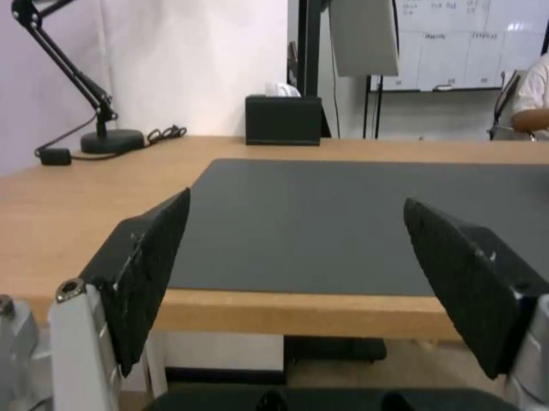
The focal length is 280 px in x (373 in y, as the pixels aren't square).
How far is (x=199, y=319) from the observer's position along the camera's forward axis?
0.854 feet

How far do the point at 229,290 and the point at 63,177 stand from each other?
1.485 ft

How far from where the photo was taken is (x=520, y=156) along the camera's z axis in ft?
2.214

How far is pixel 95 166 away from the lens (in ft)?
1.876

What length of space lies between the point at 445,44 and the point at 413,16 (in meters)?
0.386

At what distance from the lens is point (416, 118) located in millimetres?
2985

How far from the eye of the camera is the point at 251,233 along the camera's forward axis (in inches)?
13.49

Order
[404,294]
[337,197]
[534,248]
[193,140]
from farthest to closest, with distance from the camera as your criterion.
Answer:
[193,140]
[337,197]
[534,248]
[404,294]

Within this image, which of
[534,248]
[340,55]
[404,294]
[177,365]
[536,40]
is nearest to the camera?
[404,294]

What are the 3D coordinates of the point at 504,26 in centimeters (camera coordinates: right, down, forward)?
(218.5, -128.4, 259.6)

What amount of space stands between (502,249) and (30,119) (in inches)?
43.12

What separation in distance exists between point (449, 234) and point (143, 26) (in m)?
0.926

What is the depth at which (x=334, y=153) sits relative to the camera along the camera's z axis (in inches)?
26.70

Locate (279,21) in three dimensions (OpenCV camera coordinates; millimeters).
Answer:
(20, -401, 796)

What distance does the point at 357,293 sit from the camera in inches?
10.23

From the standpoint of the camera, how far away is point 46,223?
362mm

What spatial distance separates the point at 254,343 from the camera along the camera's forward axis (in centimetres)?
109.0

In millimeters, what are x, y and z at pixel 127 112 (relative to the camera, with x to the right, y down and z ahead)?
(-455, -224, 865)

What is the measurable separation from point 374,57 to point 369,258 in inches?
69.96

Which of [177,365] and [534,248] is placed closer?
[534,248]

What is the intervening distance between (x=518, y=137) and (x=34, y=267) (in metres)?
2.389

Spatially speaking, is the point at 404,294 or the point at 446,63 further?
the point at 446,63

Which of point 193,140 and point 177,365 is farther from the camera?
point 177,365
